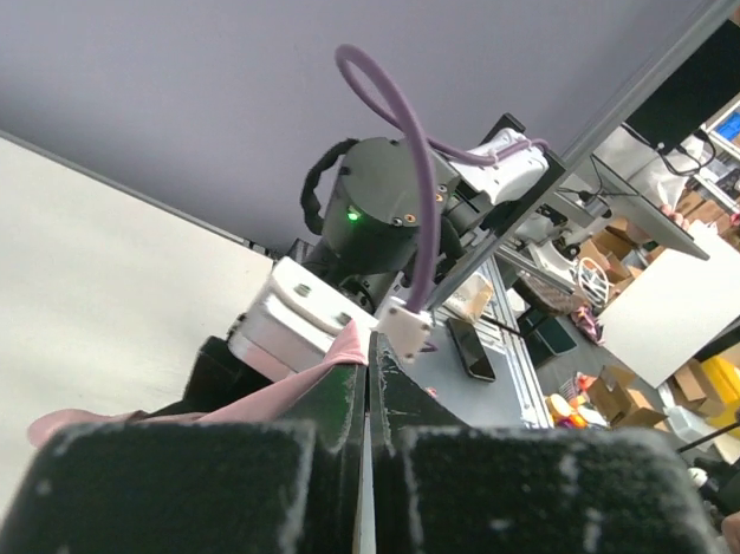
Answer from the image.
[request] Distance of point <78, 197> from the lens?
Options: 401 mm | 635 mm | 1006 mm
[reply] 635 mm
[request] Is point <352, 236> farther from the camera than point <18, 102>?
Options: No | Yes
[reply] No
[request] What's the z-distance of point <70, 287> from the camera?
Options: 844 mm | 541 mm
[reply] 541 mm
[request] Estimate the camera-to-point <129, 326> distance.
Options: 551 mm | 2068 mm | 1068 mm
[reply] 551 mm
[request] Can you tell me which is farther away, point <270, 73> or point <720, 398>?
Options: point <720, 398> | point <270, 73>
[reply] point <720, 398>
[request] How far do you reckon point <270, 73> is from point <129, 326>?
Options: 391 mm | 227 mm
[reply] 391 mm
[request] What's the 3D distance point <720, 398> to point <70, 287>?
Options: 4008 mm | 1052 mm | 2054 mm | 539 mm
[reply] 4008 mm
